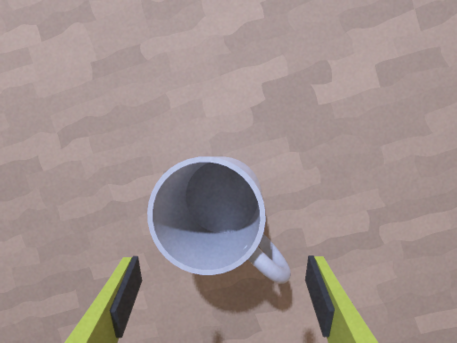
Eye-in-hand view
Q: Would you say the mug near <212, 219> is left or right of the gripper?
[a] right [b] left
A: b
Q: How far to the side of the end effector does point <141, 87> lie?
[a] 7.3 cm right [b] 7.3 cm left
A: b
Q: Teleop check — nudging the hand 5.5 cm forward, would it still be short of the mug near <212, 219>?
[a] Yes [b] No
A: a
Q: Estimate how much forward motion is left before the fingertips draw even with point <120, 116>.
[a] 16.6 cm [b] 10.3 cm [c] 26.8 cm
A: a
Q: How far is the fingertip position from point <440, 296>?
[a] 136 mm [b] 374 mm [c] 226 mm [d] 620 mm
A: c
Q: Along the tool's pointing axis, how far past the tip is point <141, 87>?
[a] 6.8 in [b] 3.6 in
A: a
